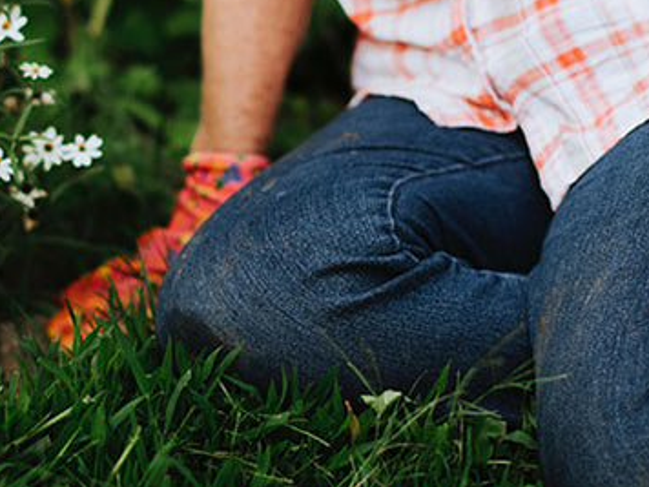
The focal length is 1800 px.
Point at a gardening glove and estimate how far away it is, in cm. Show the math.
Pixel: (154, 245)
Edges: (55, 340), (254, 154)
Size in pixels = √((254 − 55)² + (340 − 154)²) = 272 px
True size ≈ 20.5 cm
Distance = focal length × true size ÷ size in pixels = 1800 × 20.5 ÷ 272 = 135.7 cm
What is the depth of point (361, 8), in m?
1.34
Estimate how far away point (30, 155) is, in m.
1.25
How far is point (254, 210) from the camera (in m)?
1.22
